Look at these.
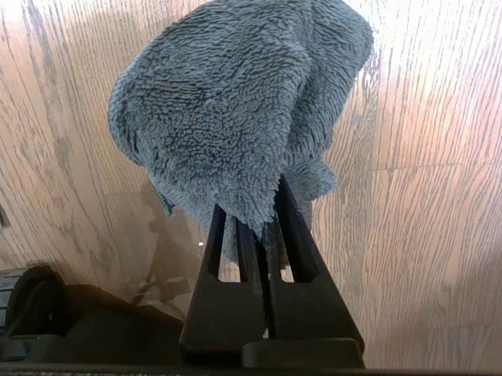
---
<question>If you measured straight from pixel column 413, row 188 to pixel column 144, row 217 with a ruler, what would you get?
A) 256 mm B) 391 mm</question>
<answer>B</answer>
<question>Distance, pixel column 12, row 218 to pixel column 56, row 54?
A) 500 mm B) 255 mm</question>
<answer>B</answer>
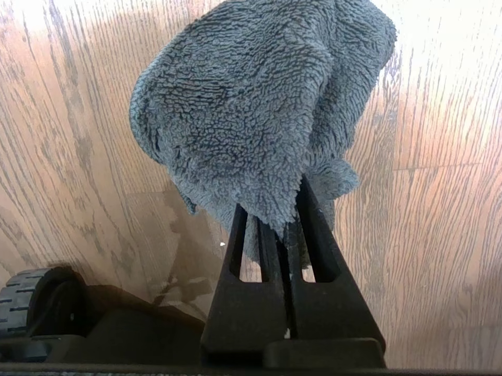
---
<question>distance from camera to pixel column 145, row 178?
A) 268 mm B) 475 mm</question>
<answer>B</answer>
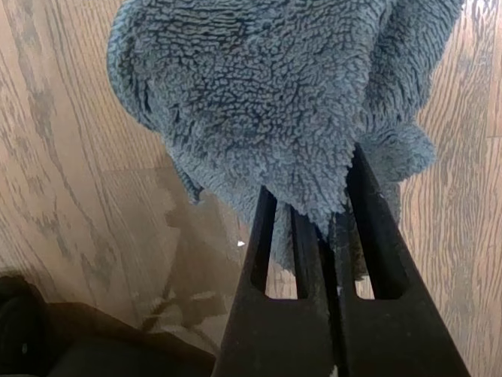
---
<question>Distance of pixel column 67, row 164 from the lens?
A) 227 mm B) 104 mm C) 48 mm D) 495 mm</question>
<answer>D</answer>
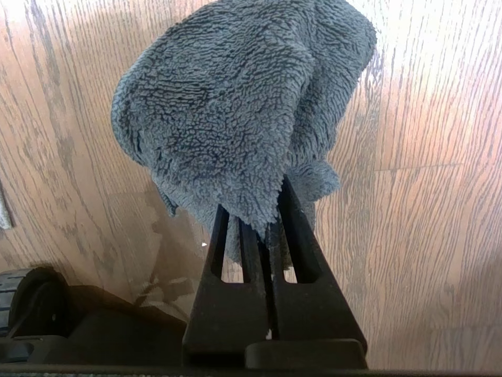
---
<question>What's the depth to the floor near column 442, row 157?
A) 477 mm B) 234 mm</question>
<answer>A</answer>
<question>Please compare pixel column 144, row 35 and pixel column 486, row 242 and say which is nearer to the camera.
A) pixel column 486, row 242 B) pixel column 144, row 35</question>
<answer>B</answer>
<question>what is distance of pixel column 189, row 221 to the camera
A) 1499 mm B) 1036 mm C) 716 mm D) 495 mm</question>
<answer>D</answer>
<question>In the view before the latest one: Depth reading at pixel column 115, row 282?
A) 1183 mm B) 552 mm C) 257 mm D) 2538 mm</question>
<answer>B</answer>
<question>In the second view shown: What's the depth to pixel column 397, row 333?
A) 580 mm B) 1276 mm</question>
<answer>A</answer>
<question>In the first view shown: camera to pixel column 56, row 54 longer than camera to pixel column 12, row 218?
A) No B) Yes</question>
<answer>A</answer>
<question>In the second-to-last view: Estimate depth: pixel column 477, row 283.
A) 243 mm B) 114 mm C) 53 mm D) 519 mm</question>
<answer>D</answer>
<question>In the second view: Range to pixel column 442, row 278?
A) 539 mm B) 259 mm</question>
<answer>A</answer>
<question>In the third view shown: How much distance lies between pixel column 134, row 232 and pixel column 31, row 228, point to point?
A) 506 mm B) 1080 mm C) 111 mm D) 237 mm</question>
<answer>C</answer>
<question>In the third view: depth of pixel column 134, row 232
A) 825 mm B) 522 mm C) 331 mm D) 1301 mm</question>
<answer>B</answer>
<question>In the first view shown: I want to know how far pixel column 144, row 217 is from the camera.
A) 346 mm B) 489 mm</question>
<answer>B</answer>
